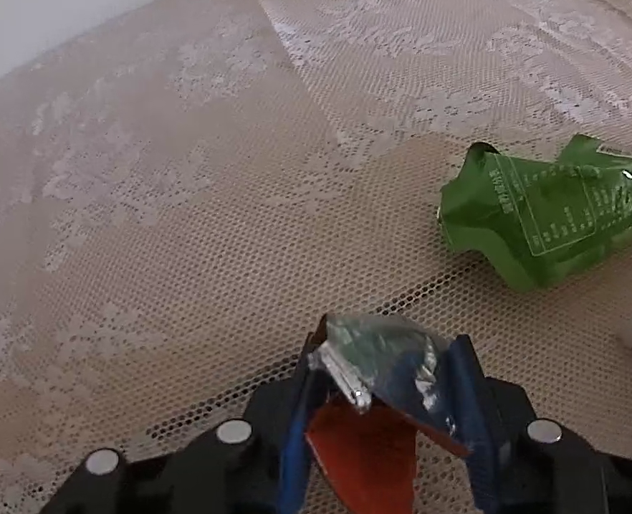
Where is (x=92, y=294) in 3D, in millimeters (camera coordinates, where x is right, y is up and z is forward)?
(-86, -15, 154)

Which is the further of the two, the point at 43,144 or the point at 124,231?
the point at 43,144

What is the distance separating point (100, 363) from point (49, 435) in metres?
0.035

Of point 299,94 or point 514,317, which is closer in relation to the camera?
point 514,317

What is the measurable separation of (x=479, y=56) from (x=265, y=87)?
0.117 meters

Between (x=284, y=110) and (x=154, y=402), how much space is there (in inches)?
5.38

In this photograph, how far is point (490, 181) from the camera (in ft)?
0.441

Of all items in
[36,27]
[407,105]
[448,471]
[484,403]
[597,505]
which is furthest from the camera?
[36,27]

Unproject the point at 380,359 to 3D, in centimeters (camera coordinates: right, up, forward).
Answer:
(1.5, -2.4, 10.2)

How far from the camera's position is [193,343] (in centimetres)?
14.3

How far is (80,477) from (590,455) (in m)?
0.094

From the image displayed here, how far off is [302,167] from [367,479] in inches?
4.86

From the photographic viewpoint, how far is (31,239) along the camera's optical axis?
0.170 m

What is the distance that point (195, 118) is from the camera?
0.199 metres

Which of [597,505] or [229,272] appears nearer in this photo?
[597,505]

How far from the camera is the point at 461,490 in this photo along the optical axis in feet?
0.375

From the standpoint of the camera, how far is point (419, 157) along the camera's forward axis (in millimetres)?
177

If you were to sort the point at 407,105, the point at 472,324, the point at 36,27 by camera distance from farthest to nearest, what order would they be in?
the point at 36,27
the point at 407,105
the point at 472,324

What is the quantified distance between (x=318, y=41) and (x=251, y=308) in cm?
15.9

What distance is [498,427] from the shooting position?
0.248 feet

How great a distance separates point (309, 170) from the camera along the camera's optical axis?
0.177 m

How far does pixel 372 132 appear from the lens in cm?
18.6

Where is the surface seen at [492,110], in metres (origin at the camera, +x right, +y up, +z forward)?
(0.083, 0.070, 0.190)
